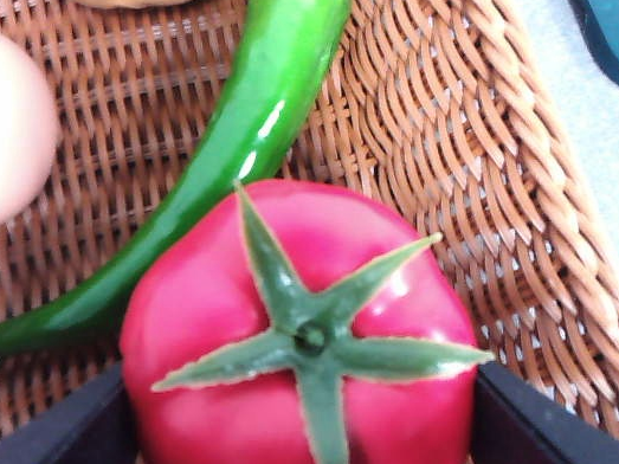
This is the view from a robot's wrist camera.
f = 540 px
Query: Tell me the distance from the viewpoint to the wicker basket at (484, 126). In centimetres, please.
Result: roughly 14 centimetres
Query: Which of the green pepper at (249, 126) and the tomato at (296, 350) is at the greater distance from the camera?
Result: the green pepper
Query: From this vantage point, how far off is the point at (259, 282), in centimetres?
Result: roughly 10 centimetres
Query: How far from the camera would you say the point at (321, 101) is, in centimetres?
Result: roughly 19 centimetres
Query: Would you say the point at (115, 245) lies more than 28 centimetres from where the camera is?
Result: nope
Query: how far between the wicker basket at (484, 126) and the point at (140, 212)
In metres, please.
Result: roughly 0.11 metres
